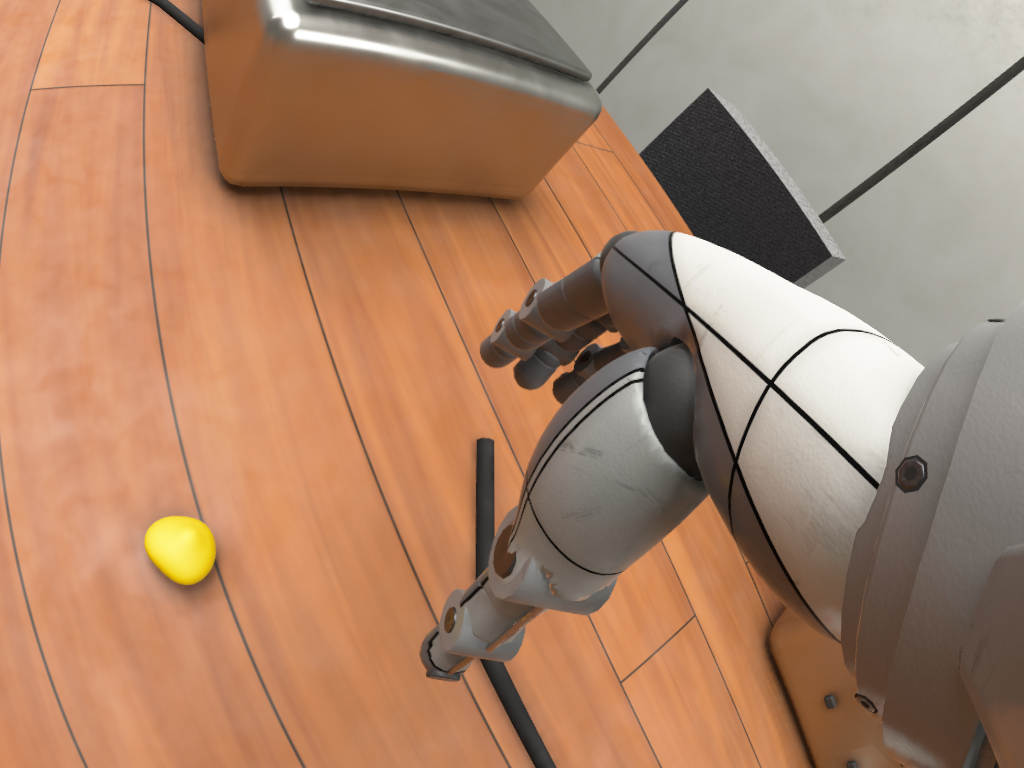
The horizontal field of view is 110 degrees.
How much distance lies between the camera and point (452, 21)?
0.378 meters

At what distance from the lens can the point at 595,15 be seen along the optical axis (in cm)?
185.2

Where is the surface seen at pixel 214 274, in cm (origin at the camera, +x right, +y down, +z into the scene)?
(-23.4, -8.6, 36.9)

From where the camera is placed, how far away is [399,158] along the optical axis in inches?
18.37

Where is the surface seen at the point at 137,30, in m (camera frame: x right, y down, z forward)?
(-0.440, -0.416, 0.419)

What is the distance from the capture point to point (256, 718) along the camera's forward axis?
250mm

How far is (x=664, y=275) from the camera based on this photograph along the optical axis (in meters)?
0.100

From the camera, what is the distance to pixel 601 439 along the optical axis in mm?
88

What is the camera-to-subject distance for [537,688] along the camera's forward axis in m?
0.363

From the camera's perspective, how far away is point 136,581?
0.248 metres

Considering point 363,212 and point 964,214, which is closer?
point 363,212

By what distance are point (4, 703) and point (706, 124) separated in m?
1.398

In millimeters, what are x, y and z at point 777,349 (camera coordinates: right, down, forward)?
(37, -5, 68)

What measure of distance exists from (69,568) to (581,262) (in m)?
0.620

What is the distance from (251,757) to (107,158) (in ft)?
1.574

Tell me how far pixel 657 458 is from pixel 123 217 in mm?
448

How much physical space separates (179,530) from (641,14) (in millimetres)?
2222

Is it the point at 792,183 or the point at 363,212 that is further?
the point at 792,183

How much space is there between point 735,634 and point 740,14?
1.894m

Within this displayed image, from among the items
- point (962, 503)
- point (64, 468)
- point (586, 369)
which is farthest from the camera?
point (64, 468)

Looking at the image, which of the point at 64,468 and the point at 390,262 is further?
the point at 390,262

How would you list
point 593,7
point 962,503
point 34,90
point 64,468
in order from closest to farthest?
1. point 962,503
2. point 64,468
3. point 34,90
4. point 593,7

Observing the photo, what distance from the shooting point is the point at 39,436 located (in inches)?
9.56
